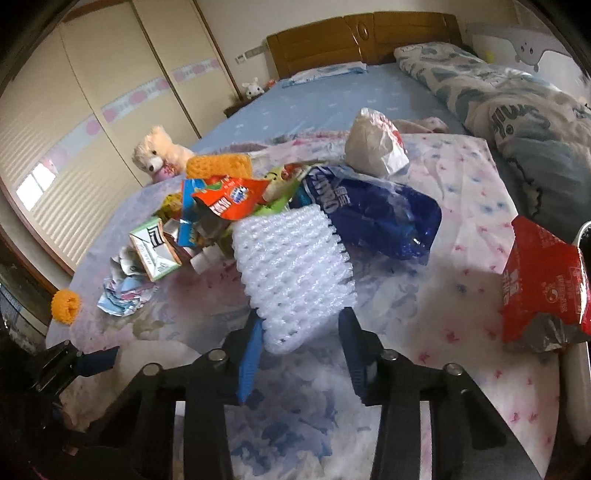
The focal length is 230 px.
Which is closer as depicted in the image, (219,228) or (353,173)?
(353,173)

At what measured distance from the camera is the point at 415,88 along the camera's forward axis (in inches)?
28.82

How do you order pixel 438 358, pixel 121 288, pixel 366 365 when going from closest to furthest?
pixel 366 365, pixel 438 358, pixel 121 288

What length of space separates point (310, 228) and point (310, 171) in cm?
6.7

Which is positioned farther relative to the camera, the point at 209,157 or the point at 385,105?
the point at 385,105

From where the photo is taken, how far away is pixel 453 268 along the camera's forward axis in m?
0.121

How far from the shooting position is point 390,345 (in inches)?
4.17

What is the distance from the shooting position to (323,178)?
15.6 centimetres

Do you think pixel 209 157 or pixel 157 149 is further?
pixel 157 149

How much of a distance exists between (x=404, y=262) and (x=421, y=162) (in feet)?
0.452

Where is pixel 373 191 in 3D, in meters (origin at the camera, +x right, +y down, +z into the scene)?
(0.045, -0.029, 0.125)

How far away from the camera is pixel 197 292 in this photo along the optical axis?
0.608 feet

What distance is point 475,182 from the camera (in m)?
0.165

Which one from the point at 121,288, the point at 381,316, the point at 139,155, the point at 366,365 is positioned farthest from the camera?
the point at 139,155

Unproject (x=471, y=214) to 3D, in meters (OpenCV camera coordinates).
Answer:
(0.142, -0.023, 0.143)

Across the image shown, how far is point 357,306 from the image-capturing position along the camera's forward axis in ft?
0.427

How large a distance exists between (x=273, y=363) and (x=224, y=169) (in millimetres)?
218

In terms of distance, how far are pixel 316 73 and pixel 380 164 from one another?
6.110 ft

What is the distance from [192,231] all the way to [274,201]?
80 mm

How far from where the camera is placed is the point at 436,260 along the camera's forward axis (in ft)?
0.427

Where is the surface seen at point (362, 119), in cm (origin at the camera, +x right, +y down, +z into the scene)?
(6.2, -11.5, 18.7)

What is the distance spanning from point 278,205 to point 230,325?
96mm

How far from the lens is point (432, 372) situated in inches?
2.44
